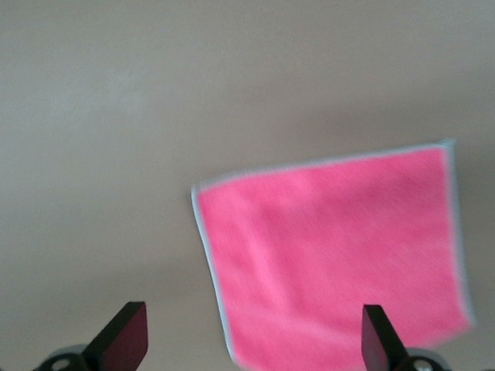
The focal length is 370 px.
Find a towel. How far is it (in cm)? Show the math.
Location: (310, 241)
Edge pixels: (215, 290), (461, 252)
Size in pixels = sqrt((461 - 215)^2 + (290 - 252)^2) = 249 px
True size ≈ 24.0 cm
Depth = focal length * true size / size in pixels = 370 * 24.0 / 249 = 35.7 cm
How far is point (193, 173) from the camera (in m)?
0.34
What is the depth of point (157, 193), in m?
0.34
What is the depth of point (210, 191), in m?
0.34
